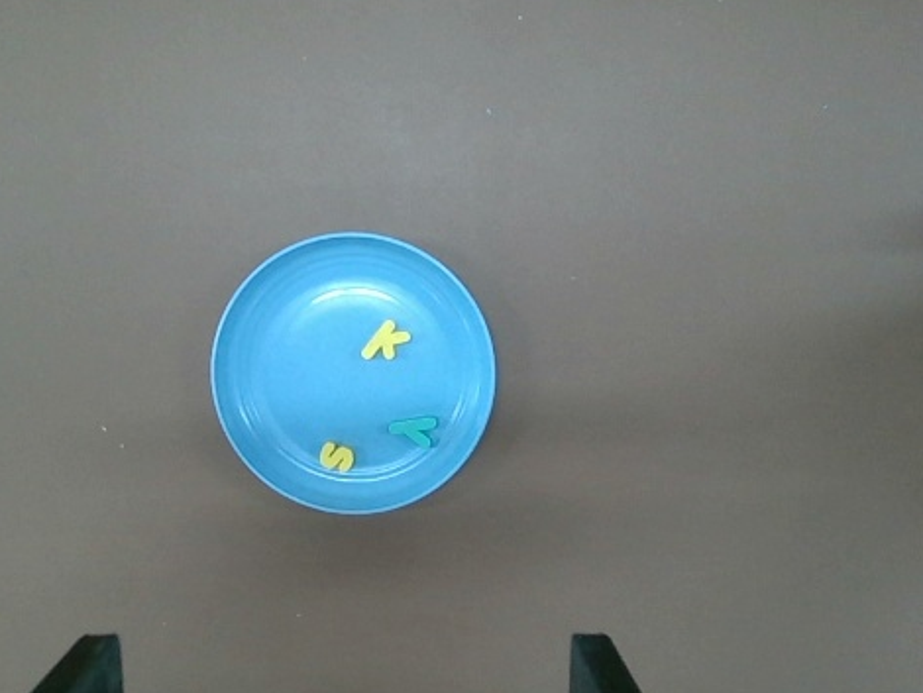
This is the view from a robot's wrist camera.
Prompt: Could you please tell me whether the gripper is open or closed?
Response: It is open.

Prompt: How far is the blue plate at (x=283, y=377) beyond where the jaws currently end, along the gripper axis, in centimeters? A rough figure will do. Format: JSON
Response: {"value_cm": 39}

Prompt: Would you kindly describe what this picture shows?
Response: A round plate holding three small letter-shaped pieces sits on a plain brownish-grey surface, with two dark gripper fingers visible at the bottom edge.

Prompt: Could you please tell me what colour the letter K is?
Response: The letter K is yellow.

